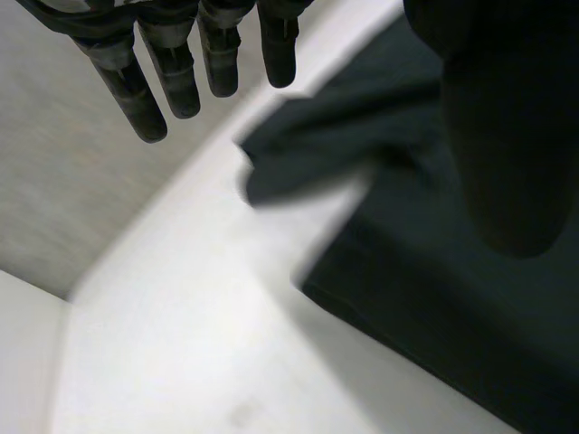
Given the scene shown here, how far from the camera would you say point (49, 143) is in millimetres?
628

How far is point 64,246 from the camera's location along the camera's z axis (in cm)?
69.6

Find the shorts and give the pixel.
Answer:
(425, 271)

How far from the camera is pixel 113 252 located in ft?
2.223

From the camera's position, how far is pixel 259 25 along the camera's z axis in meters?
0.725

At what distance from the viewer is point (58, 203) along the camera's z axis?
0.667 meters

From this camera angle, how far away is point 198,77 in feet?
2.297

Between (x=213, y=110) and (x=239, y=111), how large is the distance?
59 mm

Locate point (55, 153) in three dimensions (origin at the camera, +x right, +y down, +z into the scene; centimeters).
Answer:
(-42.5, -12.1, 63.8)

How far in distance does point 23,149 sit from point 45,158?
1.33 inches

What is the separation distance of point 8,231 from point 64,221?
89 mm

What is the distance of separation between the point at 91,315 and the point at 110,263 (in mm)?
100

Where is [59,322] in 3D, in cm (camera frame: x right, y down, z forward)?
(-42.4, 18.8, 64.6)

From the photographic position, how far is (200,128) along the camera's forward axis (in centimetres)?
73.9

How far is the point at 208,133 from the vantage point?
29.28 inches
